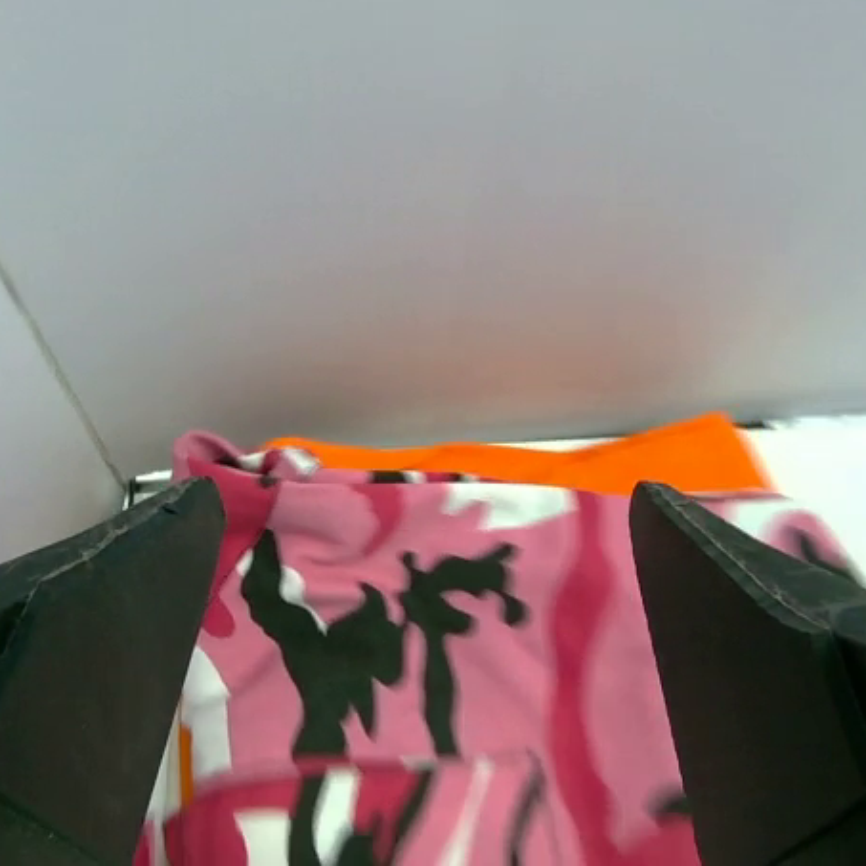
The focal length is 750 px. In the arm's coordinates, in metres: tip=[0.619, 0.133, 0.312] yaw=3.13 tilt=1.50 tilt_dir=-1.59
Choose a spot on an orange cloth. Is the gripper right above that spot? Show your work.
Orange cloth: at (700, 454)
Where the gripper would land: (382, 747)
Gap right in the picture ~ 0.186 m
Gap up in the picture ~ 0.176 m
Picture right, in the arm's axes = (cos(yaw), sin(yaw)) = (cos(3.13), sin(3.13)) = (-1.000, 0.012)
Picture up, in the arm's axes = (-sin(yaw), cos(yaw)) = (-0.012, -1.000)
Move = gap right * picture right + gap up * picture up = 0.186 * (-1.000, 0.012) + 0.176 * (-0.012, -1.000) = (-0.188, -0.174) m
Target = tip + move = (0.619, 0.133) + (-0.188, -0.174) = (0.431, -0.041) m
Distance to move = sqrt((-0.188)**2 + (-0.174)**2) = 0.256 m
Lined up (within 0.02 m)? 0.256 >= 0.02, so no
